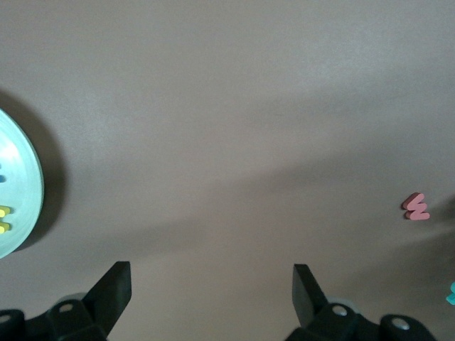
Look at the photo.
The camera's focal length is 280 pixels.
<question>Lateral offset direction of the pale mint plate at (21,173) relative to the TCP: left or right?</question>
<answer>The pale mint plate at (21,173)? left.</answer>
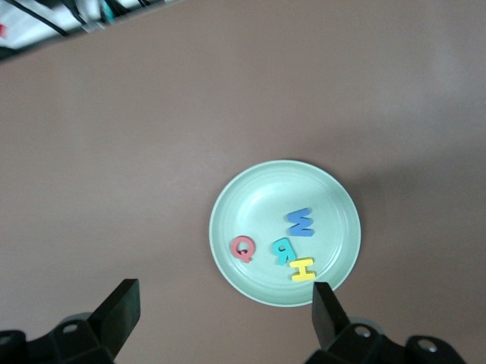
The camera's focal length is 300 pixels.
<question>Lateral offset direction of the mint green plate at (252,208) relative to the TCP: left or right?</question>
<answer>The mint green plate at (252,208)? right.</answer>
